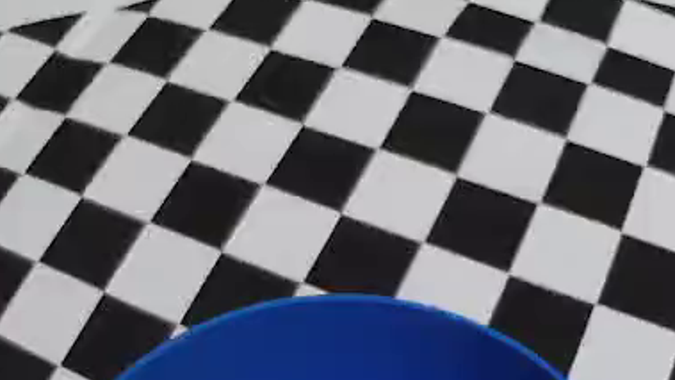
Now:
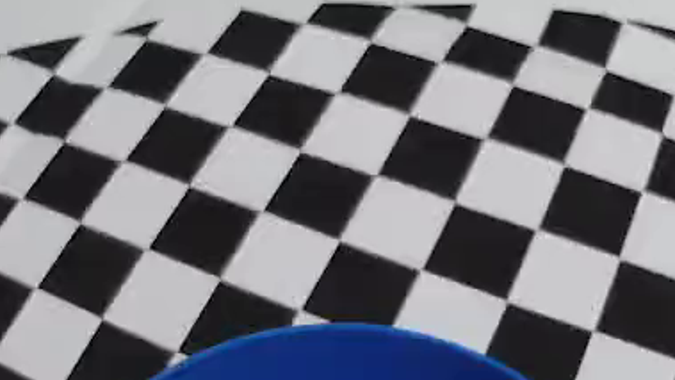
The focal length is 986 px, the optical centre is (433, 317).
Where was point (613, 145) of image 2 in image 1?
[615, 120]
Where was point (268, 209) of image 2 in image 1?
[269, 182]
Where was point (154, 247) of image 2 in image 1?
[155, 220]
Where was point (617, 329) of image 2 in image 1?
[619, 302]
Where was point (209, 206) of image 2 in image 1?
[210, 179]
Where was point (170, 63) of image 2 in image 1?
[171, 38]
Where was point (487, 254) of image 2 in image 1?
[489, 226]
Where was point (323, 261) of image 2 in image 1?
[325, 233]
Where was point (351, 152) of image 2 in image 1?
[353, 126]
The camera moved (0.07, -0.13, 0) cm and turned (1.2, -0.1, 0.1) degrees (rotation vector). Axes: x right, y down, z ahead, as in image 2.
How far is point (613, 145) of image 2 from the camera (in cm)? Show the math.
Match in image 1: (615, 120)
Lens distortion: too large to triangulate
Depth: about 23.9 cm
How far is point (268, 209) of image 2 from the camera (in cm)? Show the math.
Match in image 1: (269, 182)
Lens distortion: small
With the camera's turn undone = (269, 182) rotated by (-1.2, 0.1, -0.1) degrees = (271, 203)
Parallax in y = 203 - 209 = -6 px, too small to triangulate
Depth: about 22.7 cm
